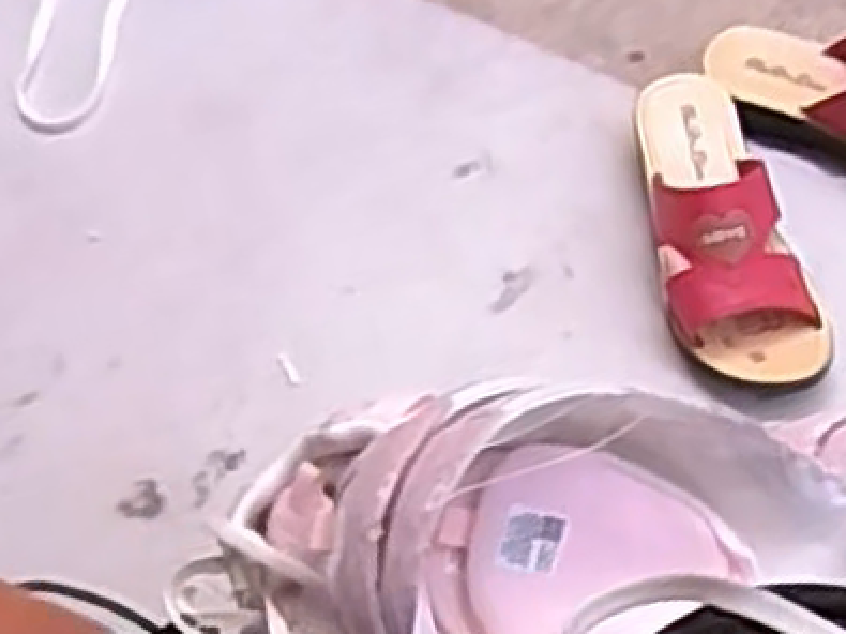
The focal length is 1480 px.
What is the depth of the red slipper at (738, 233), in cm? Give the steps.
Edge pixels: (654, 79), (776, 388)
Real size parallel to the image plane ≈ 20.1 cm
Apparent size = √((776 - 654)² + (388 - 79)²) = 332 px
Depth = focal length · real size / apparent size = 1480 · 20.1 / 332 = 89.6 cm
